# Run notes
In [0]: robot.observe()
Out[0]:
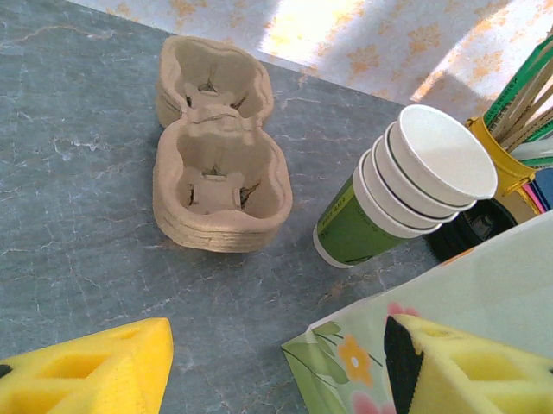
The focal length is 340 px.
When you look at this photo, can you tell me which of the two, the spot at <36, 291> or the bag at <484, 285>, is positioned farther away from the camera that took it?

The spot at <36, 291>

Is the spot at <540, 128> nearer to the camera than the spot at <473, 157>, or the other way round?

The spot at <473, 157>

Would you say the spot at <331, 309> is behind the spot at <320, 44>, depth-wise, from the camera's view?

No

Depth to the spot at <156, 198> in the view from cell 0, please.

Approx. 25cm

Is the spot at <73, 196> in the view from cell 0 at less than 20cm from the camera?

No

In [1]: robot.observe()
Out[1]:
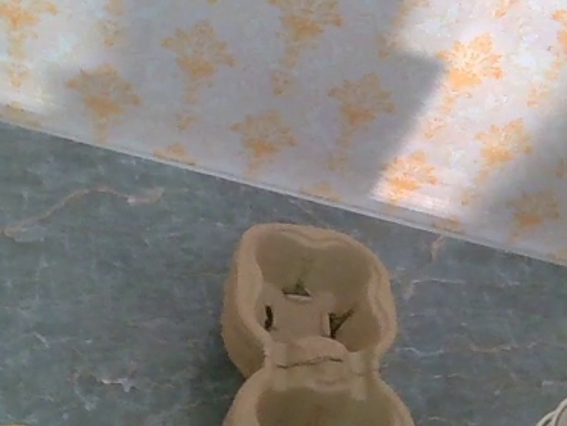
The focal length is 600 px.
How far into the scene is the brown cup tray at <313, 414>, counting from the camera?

Approx. 35cm

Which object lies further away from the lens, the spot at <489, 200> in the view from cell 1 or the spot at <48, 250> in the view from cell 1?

The spot at <489, 200> in the view from cell 1

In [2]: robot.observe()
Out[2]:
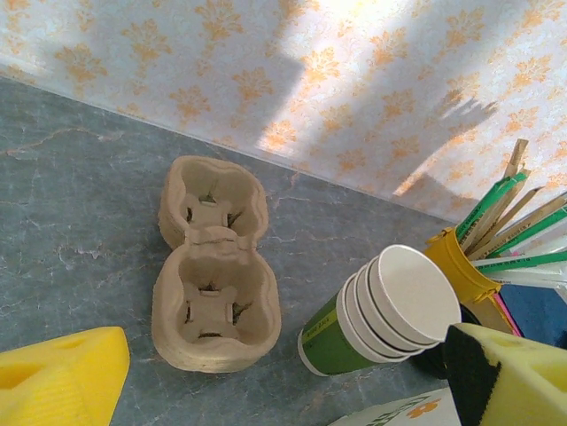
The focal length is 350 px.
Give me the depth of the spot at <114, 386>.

Approx. 9cm

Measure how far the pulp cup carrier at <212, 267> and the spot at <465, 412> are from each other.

Approx. 26cm

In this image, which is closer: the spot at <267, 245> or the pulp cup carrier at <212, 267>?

The pulp cup carrier at <212, 267>

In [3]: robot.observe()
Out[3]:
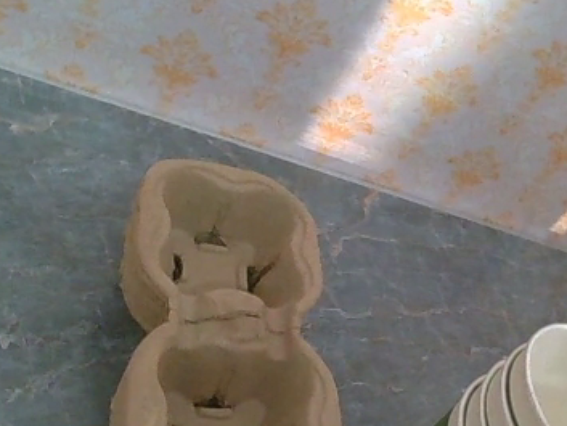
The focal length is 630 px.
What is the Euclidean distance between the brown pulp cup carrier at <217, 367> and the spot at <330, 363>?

Approx. 13cm

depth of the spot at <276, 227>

Approx. 39cm

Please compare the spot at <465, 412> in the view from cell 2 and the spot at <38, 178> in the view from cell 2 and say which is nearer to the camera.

The spot at <465, 412> in the view from cell 2

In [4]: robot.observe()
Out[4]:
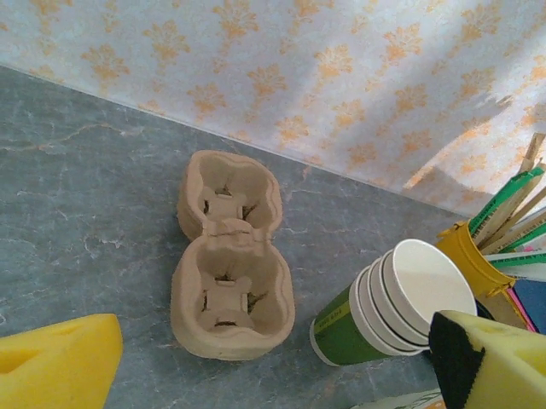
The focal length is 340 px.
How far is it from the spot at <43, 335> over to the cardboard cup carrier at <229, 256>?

Approx. 25cm

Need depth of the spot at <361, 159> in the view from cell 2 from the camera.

Approx. 62cm

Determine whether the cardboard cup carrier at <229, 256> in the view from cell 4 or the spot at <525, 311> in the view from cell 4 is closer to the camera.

The cardboard cup carrier at <229, 256> in the view from cell 4

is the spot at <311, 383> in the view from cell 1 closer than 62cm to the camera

Yes

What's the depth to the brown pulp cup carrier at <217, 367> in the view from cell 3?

Approx. 32cm

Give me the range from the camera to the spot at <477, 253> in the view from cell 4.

Approx. 43cm

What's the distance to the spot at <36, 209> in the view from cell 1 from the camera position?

Approx. 47cm

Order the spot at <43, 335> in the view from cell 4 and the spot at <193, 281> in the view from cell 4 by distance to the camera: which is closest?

The spot at <43, 335> in the view from cell 4

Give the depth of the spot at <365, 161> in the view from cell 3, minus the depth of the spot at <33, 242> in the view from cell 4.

27cm

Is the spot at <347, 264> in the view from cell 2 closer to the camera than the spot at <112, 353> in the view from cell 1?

No

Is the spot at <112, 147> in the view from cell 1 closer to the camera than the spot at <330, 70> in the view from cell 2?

No

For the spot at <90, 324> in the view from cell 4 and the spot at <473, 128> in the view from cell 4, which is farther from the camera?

The spot at <473, 128> in the view from cell 4

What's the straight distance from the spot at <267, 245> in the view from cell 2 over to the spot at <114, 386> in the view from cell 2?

Approx. 37cm

